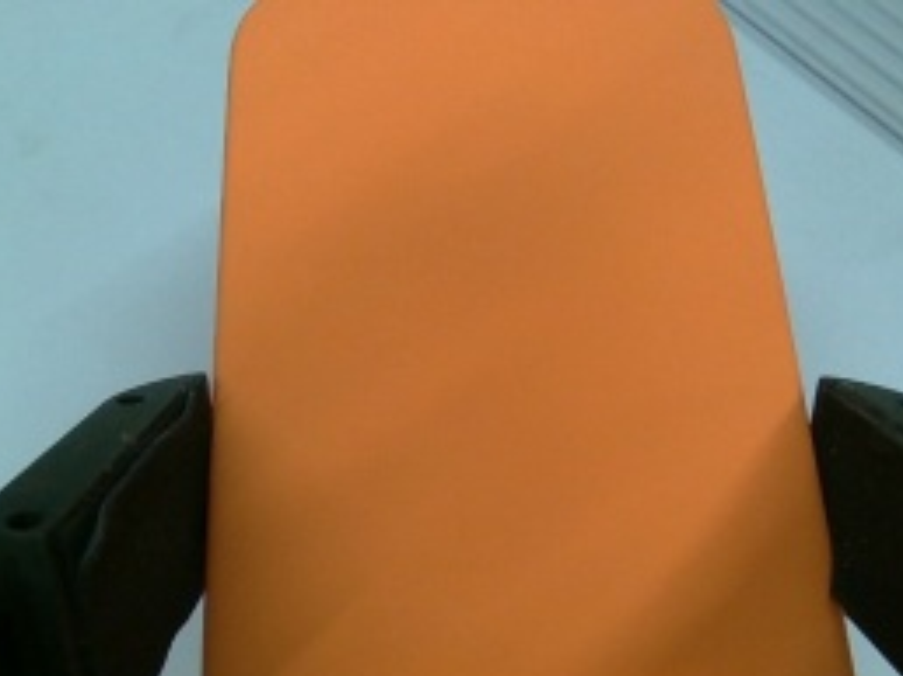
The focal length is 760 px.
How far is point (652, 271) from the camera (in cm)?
9.6
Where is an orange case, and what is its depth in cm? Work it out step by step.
Position in the image: (519, 604)
Edge pixels: (218, 420), (803, 420)
Apparent size = 803 - 218 = 585 px
Physical size ≈ 7.1 cm
Distance from the camera = focal length × physical size / apparent size = 760 × 7.1 / 585 = 9.2 cm
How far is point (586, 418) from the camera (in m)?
0.091
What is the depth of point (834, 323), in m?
0.196
